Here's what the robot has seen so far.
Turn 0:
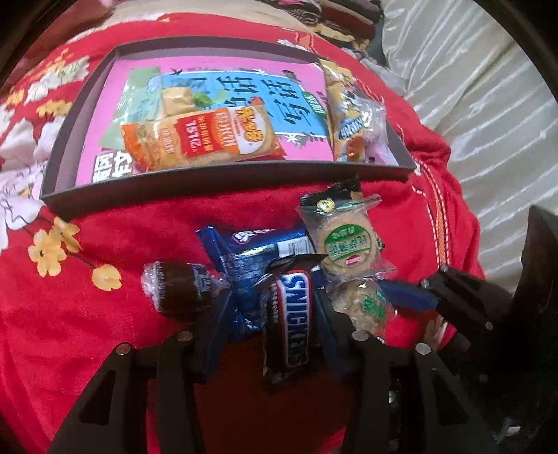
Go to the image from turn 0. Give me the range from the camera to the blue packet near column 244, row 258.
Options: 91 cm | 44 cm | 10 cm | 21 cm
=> 10 cm
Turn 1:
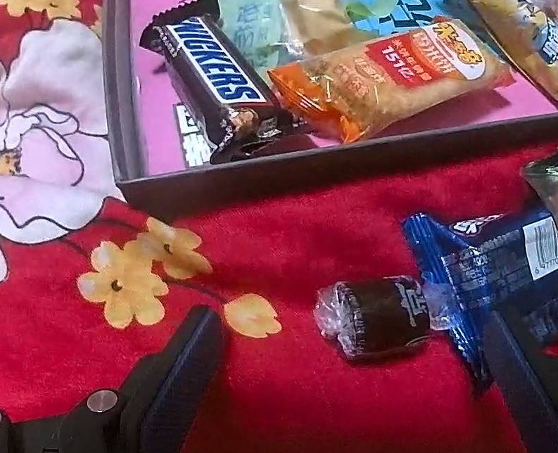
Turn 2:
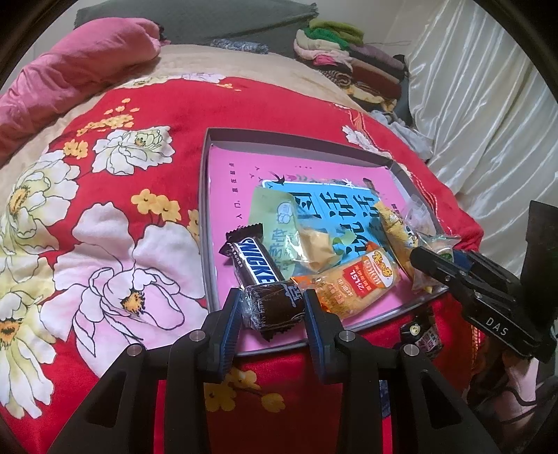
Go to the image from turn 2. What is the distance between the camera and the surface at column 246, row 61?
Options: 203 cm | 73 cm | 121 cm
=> 73 cm
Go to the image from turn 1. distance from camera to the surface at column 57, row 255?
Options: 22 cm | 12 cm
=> 12 cm
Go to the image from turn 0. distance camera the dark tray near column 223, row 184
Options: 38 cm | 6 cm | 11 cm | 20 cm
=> 11 cm
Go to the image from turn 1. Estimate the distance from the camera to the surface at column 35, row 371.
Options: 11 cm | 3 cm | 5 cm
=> 11 cm
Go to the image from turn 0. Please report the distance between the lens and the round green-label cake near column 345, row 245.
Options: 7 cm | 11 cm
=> 11 cm
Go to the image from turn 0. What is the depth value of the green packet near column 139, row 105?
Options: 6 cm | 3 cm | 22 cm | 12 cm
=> 12 cm
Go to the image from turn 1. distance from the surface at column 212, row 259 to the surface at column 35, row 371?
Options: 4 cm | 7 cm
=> 7 cm
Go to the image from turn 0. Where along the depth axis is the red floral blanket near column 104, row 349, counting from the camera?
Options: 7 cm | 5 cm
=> 7 cm
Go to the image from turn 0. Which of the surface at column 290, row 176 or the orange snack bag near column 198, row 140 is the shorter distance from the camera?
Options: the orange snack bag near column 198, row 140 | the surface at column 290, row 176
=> the orange snack bag near column 198, row 140
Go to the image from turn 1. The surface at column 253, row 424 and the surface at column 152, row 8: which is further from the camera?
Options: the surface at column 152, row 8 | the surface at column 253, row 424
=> the surface at column 152, row 8
